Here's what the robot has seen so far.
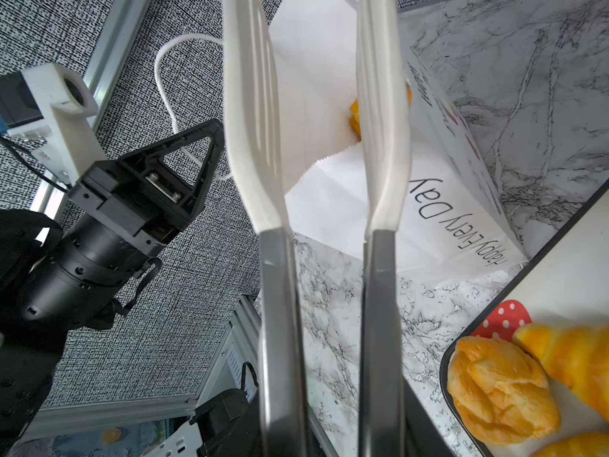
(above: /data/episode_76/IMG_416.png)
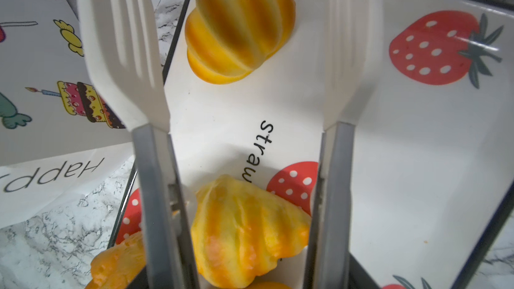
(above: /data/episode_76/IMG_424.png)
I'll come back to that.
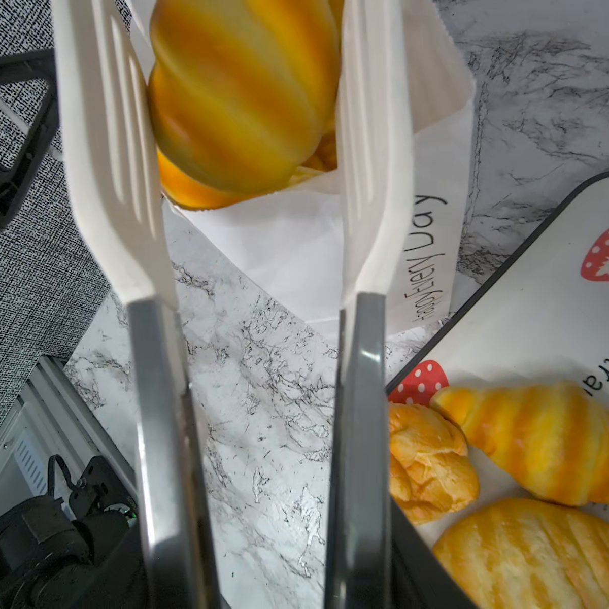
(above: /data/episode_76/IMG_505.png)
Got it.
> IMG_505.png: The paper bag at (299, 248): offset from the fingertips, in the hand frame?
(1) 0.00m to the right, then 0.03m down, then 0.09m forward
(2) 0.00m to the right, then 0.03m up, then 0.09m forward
(2)
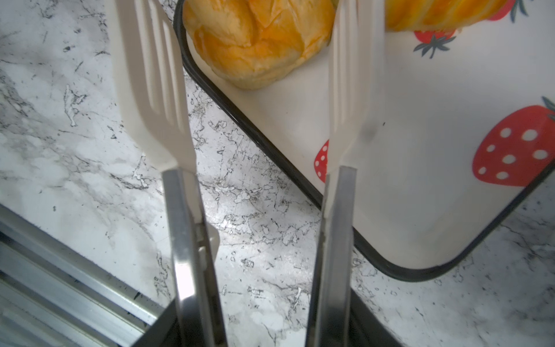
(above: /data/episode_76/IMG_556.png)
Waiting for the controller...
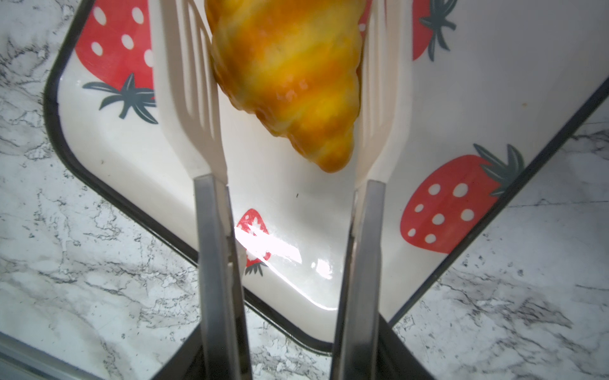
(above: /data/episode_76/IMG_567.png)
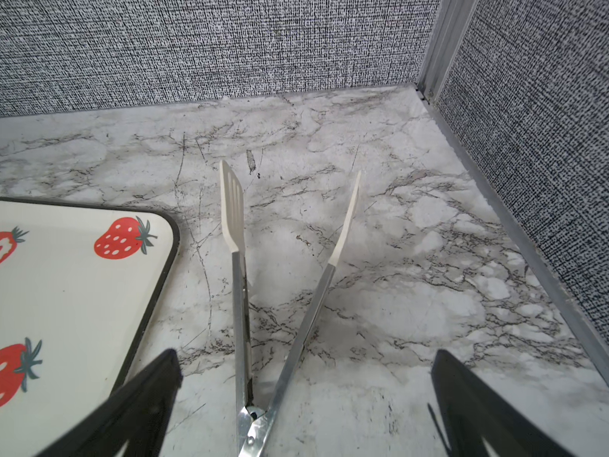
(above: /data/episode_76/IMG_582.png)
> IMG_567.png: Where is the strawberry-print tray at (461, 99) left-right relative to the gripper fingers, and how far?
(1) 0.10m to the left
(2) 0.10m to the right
(2)
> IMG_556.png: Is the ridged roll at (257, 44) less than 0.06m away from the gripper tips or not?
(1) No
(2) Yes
(1)
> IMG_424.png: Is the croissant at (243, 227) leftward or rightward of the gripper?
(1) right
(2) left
(2)
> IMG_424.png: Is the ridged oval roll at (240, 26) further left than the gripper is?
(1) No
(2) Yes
(2)
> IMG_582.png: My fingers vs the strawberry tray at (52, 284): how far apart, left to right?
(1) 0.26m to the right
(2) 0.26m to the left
(2)
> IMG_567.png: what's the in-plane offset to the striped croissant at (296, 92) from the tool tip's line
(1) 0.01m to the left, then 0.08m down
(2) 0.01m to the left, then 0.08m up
(2)
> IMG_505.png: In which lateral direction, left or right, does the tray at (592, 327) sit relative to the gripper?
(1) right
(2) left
(1)
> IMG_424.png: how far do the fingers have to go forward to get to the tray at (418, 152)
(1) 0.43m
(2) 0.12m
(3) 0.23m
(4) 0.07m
(4)
